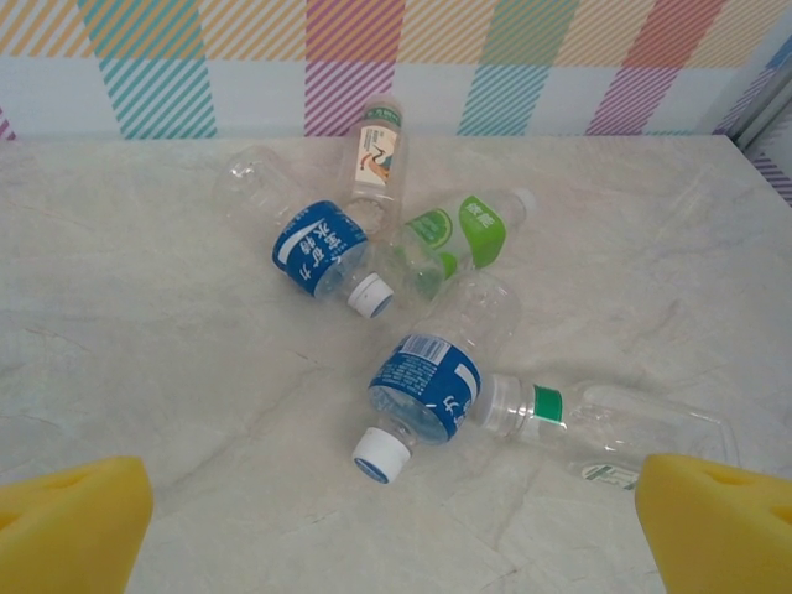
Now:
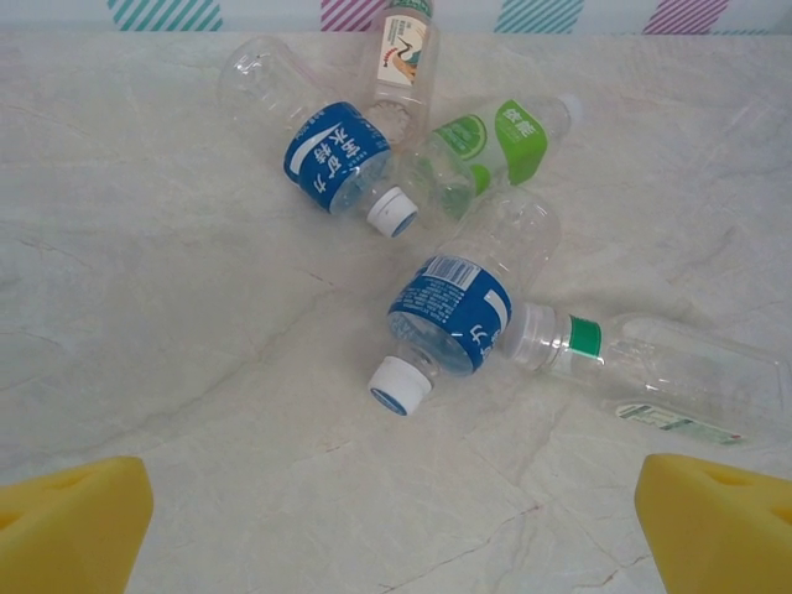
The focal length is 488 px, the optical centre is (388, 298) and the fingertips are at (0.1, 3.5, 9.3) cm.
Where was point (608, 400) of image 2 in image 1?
[574, 462]
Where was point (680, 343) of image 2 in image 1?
[633, 407]
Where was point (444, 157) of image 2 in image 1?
[416, 246]
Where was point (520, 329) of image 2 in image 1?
[489, 399]
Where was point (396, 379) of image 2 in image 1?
[378, 449]
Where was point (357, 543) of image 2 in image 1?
out of view
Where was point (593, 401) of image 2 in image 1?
[561, 464]
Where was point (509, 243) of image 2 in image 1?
[476, 320]
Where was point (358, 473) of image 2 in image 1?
[343, 542]
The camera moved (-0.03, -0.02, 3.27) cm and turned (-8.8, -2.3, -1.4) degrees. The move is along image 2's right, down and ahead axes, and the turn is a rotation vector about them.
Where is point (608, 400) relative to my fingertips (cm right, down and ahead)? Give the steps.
Match in image 1: (574, 462)
Lens distortion: small
Corrected for the turn = (574, 462) rotated by (8.8, 2.3, 1.4) degrees = (586, 389)
Parallax in x = 586 − 608 = -22 px
Pixels from centre = 586 − 388 = 198 px
Depth = (focal length × move right − pixels from centre × move ahead) / parallax = (488 × (-0.03) − 198 × 3.27) / (-22) = (-14.64 − 647.46) / (-22) = -662.1 / (-22) = 30.1 cm
Right of the camera = (x − centre x) × depth / focal length = (608 − 388) × 30.1 / 488 = 13.6 cm
Down from the camera = (y − centre y) × depth / focal length = (400 − 298) × 30.1 / 488 = 6.3 cm
From the fingertips = (right, down, depth) − fingertips = (13.6, 6.3, 30.1) − (0.1, 3.5, 9.3) = (13.5, 2.8, 20.8) cm
Would closing now pinch that exact spot? no
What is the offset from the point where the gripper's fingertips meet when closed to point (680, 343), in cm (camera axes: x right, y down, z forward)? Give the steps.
Match in image 1: (633, 407)
Lens distortion: small
Corrected for the turn = (633, 407) rotated by (8.8, 2.3, 1.4) degrees = (650, 338)
Parallax in x = 650 − 680 = -30 px
Pixels from centre = 650 − 388 = 262 px
Depth = (focal length × move right − pixels from centre × move ahead) / parallax = (488 × (-0.03) − 262 × 3.27) / (-30) = (-14.64 − 856.74) / (-30) = -871.38 / (-30) = 29.0 cm
Right of the camera ≈ 17.5 cm
Down from the camera ≈ 2.7 cm
From the fingertips = (right, down, depth) − fingertips = (17.5, 2.7, 29.0) − (0.1, 3.5, 9.3) = (17.4, -0.8, 19.7) cm
Would closing now pinch that exact spot? no
